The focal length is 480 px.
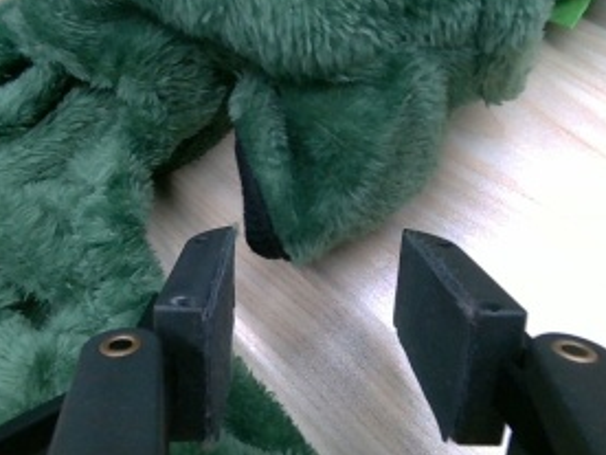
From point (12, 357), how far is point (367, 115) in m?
0.094

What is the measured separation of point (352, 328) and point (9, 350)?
8.0 cm

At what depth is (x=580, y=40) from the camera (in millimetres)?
164

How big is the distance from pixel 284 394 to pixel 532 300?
68 millimetres

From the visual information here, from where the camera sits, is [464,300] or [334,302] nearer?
[464,300]

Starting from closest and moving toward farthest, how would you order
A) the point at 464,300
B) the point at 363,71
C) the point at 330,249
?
the point at 464,300 < the point at 363,71 < the point at 330,249

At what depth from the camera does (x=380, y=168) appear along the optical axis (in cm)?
11.6

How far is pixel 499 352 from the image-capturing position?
2.77 inches

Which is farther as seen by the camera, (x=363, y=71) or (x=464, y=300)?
(x=363, y=71)

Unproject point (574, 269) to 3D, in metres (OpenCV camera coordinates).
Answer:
(0.071, 0.011, 0.130)

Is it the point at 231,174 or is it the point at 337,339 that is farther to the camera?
the point at 231,174

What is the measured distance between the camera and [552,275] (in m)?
0.129

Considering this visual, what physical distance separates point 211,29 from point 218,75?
0.021 metres

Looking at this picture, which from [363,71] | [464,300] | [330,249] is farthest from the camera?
[330,249]

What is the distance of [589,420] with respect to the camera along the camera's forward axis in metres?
0.054

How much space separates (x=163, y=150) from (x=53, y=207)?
3.5 cm

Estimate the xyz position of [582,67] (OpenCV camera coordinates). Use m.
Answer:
(0.089, -0.051, 0.159)

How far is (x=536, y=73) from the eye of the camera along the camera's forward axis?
0.159m

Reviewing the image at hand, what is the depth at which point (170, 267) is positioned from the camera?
0.420ft

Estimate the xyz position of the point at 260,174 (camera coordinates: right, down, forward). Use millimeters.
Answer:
(-11, -13, 118)

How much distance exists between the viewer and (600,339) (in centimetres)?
12.2

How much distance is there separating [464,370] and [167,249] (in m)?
0.093

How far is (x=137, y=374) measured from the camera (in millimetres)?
59
